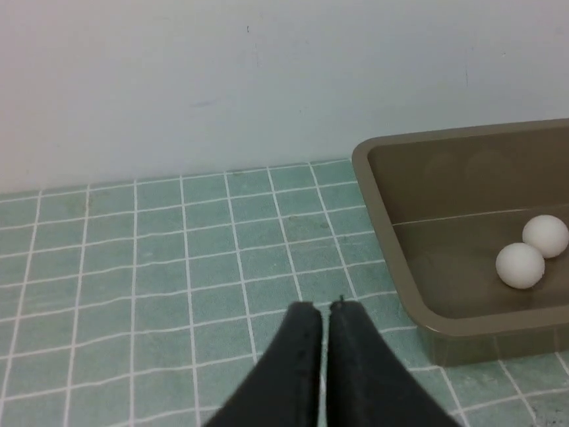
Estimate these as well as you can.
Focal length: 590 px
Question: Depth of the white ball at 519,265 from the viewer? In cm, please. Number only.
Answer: 51.4

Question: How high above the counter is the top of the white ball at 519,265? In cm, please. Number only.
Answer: 3.4

